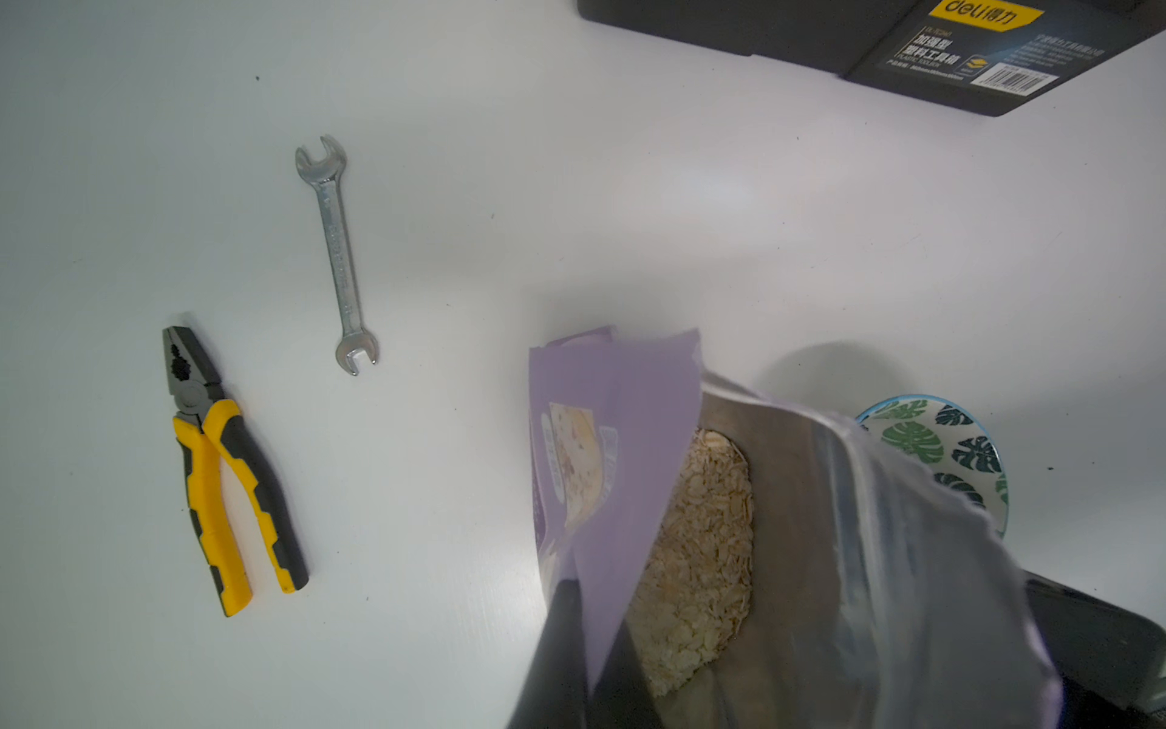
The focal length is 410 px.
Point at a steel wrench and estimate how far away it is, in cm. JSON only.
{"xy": [322, 173], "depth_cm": 27.5}
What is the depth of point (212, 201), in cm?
27.5
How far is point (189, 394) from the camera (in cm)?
25.7
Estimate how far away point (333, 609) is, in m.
0.276
